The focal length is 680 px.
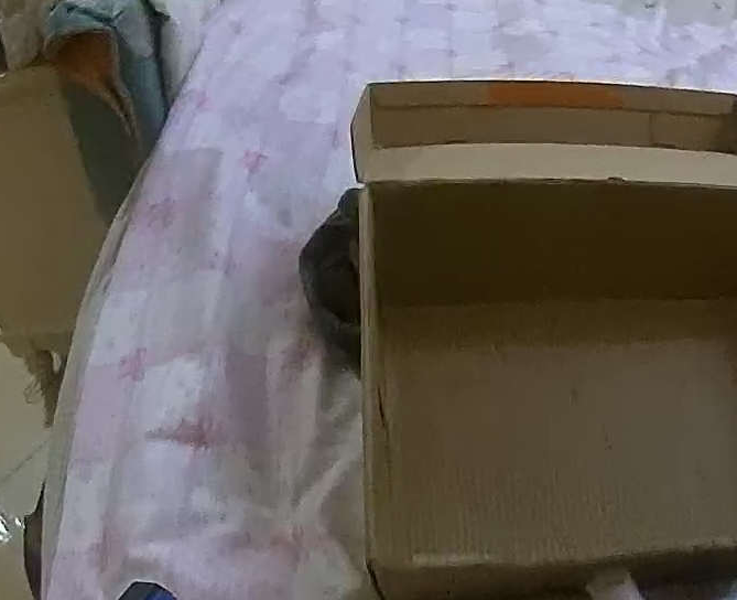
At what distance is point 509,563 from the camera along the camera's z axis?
223mm

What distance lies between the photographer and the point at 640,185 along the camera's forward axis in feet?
1.04

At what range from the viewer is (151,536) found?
33.0 centimetres

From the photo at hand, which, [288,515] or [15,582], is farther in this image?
[15,582]

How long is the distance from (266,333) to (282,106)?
0.26m

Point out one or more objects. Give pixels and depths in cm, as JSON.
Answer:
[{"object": "empty cardboard box", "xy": [628, 367], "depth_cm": 37.4}, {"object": "pink bedspread", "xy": [253, 411], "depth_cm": 39.3}]

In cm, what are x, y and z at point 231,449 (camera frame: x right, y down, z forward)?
(-7.9, 8.2, 37.4)

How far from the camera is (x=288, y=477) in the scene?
367mm

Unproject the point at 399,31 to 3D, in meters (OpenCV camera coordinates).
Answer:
(0.031, -0.345, 0.825)

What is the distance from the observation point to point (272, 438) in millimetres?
384

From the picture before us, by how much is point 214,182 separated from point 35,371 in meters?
0.78

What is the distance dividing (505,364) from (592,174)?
0.12 m

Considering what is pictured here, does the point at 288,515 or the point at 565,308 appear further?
the point at 565,308

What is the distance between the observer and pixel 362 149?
0.34 m

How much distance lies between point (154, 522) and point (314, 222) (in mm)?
274

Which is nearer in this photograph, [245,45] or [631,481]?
[631,481]

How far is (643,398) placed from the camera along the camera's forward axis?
361 mm

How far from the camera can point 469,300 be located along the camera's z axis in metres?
0.40
